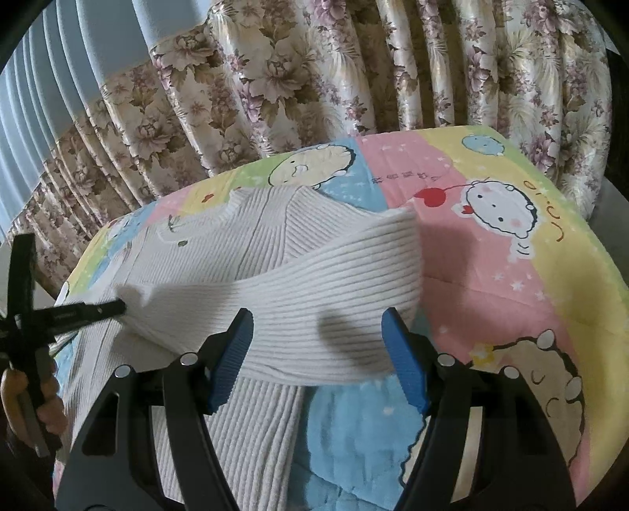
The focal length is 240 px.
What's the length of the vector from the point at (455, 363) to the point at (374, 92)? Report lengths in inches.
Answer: 24.3 in
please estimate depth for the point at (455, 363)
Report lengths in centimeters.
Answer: 7.0 cm
